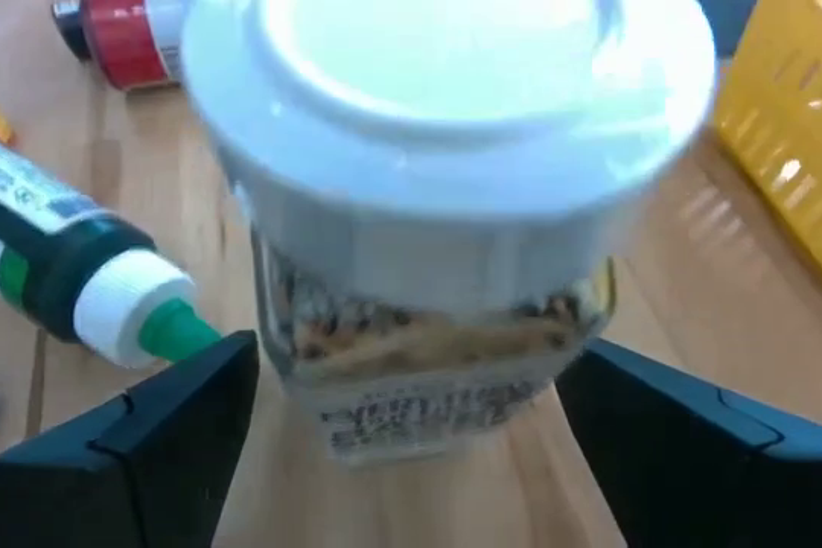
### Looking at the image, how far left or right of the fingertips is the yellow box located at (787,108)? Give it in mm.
right by 109 millimetres

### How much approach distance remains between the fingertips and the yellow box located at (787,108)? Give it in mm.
52 millimetres

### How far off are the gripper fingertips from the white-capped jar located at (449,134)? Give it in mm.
77 millimetres

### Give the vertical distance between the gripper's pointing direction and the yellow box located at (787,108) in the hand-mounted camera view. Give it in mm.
up by 50 millimetres

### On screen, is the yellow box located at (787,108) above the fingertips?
yes

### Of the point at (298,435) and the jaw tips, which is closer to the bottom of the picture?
the point at (298,435)

